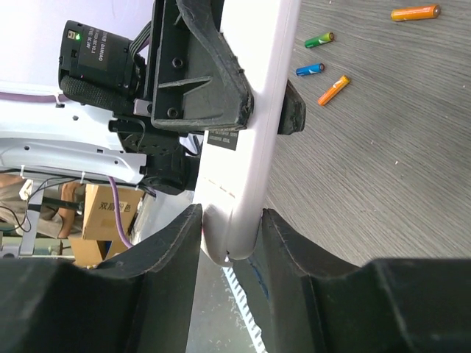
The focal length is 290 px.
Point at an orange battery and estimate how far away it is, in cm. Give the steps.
Location: (344, 81)
Edge pixels: (319, 103), (347, 77)
Span in pixels = √((347 − 319)² + (103 − 77)²) = 38 px
True span ≈ 4.2 cm
Distance from the camera = focal length × true span ÷ span in pixels = 290 × 4.2 ÷ 38 = 32.1 cm
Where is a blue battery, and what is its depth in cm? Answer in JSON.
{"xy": [318, 68], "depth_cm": 35.7}
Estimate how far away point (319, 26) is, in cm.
38.0
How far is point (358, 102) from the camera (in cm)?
31.2
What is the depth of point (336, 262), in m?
0.077
